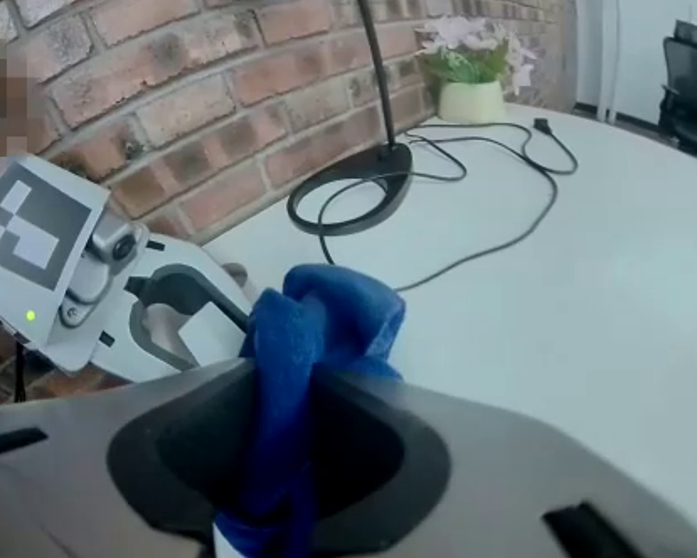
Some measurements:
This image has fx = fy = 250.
- Depth-wise, point x=292, y=7 or the blue cloth at pixel x=317, y=341: which comes first?
- Looks like the blue cloth at pixel x=317, y=341.
- Can you estimate how far point x=74, y=297 is from the blue cloth at pixel x=317, y=341?
- Straight line: 130 mm.
- Is it point x=351, y=260 or point x=74, y=297 that's closer to the camera?
- Point x=74, y=297, by the look of it.
- How far away from the viewer does point x=118, y=95 sit?
- I'd say 140 mm.
